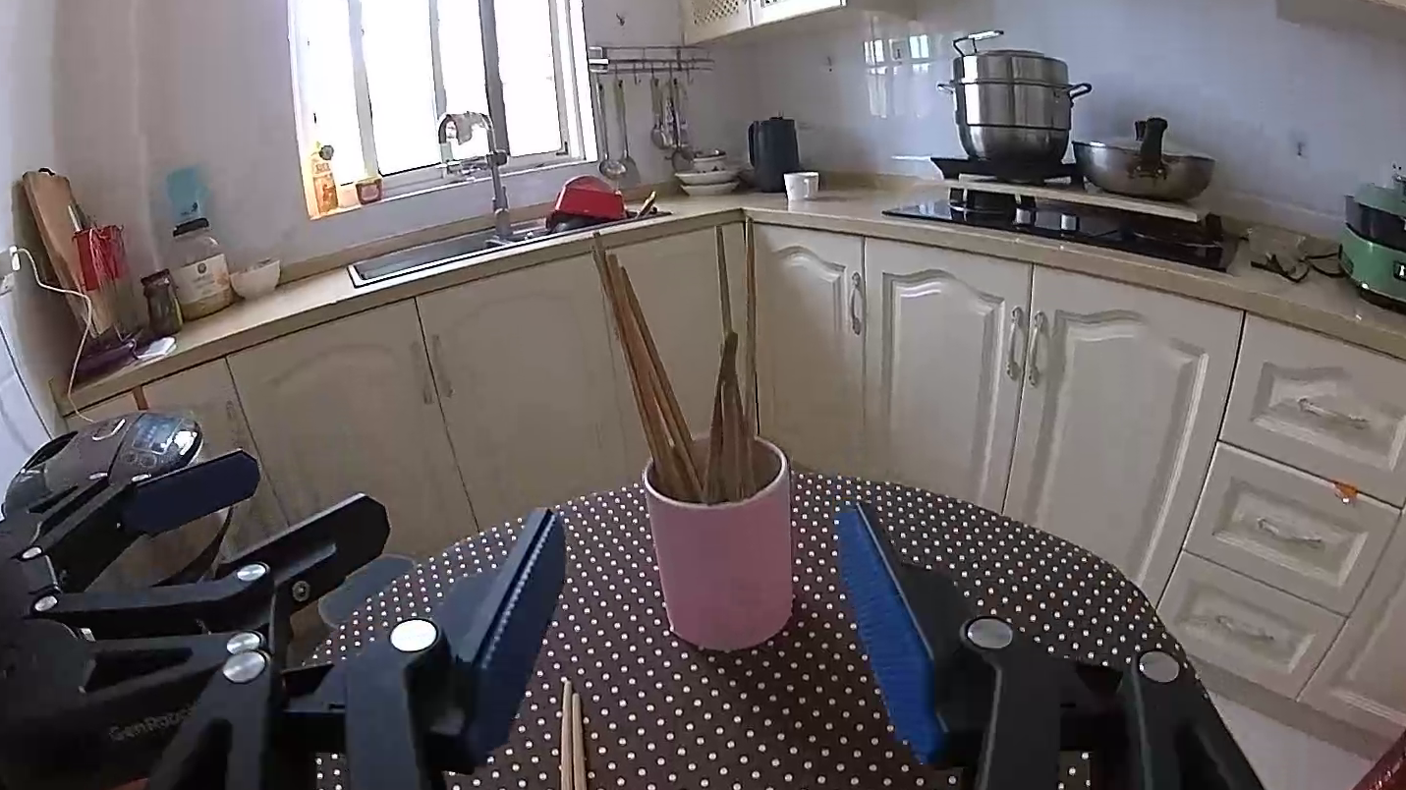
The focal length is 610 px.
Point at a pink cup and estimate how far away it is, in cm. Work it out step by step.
Position in the image: (723, 558)
Edges: (657, 561), (791, 537)
Apparent size = sqrt((791 - 657)^2 + (561 - 537)^2) = 136 px
Actual size ≈ 7.6 cm
Depth = focal length * actual size / apparent size = 610 * 7.6 / 136 = 34.1 cm
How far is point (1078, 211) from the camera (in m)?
0.995
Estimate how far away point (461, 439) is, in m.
1.269
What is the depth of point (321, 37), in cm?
134.5
